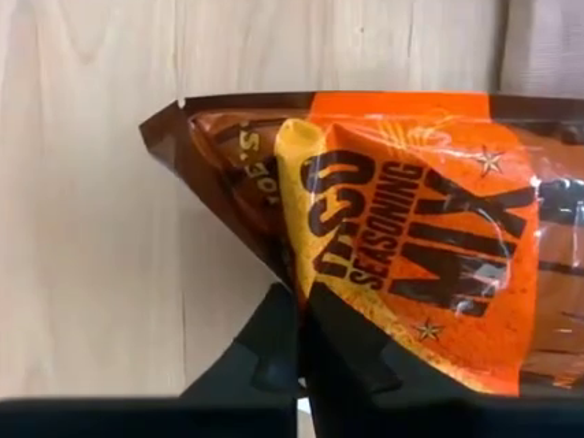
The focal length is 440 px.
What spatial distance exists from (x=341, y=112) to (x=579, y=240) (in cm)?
5.9

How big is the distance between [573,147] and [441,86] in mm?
34

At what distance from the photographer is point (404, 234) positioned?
0.096 metres

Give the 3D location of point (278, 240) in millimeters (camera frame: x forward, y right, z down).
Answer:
(95, -3, 5)

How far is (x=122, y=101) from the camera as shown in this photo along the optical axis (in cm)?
13.0

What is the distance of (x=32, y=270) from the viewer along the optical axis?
0.458 feet

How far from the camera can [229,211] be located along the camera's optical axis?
9.4 centimetres

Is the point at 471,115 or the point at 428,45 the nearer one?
the point at 471,115

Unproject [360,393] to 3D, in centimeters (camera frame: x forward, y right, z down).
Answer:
(6.1, 0.9, 2.4)

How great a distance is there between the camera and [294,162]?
88 mm

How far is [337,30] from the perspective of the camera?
4.69 inches

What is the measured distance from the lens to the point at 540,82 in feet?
0.363

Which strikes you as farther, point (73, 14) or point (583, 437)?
point (73, 14)

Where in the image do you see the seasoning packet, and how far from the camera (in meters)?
[460, 241], 0.097 meters

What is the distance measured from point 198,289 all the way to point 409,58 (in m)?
0.087

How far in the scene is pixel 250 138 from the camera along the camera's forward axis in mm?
88

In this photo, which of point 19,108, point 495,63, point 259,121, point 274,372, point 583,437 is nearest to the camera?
point 583,437

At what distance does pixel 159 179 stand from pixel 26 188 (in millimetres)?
47
